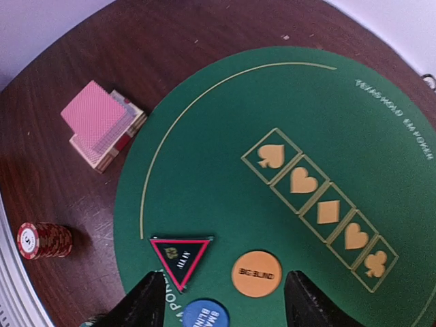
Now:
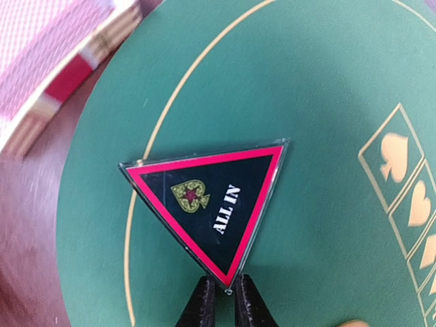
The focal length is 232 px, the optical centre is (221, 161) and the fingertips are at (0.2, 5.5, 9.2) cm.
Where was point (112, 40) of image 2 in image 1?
[136, 127]
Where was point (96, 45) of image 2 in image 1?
[131, 129]
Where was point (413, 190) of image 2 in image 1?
[292, 172]
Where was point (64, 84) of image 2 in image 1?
[121, 143]
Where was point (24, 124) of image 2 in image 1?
[105, 157]
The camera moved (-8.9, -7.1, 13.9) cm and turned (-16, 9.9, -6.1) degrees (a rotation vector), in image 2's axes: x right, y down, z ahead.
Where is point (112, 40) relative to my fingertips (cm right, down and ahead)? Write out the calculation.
Same point in image 1: (136, 127)
Lens distortion: too large to triangulate
Depth by eye ≈ 8.6 cm
Right of the camera ≈ -4.9 cm
Down from the camera ≈ -5.4 cm
From the fingertips = (right, down, depth) − fingertips = (-4.9, -5.4, 8.6) − (0.2, 5.5, 9.2) = (-5.1, -10.9, -0.6) cm
Would closing now pinch that exact spot? no
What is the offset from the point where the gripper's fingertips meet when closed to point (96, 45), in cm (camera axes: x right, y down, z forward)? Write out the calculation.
Same point in image 1: (131, 129)
Lens distortion: too large to triangulate
Depth by eye ≈ 8.0 cm
Right of the camera ≈ -5.3 cm
Down from the camera ≈ -4.9 cm
From the fingertips = (right, down, depth) − fingertips = (-5.3, -4.9, 8.0) − (0.2, 5.5, 9.2) = (-5.5, -10.4, -1.2) cm
Would closing now pinch that exact spot? no
